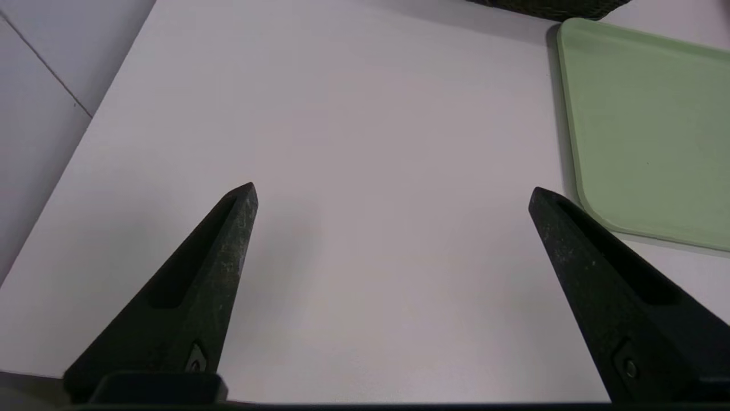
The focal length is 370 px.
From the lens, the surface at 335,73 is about 35.0 cm away.
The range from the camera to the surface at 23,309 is 23.6 cm.
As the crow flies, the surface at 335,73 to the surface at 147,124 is 16.9 cm.
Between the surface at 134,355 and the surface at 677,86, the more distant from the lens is the surface at 677,86.
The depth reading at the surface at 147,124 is 30.0 cm.
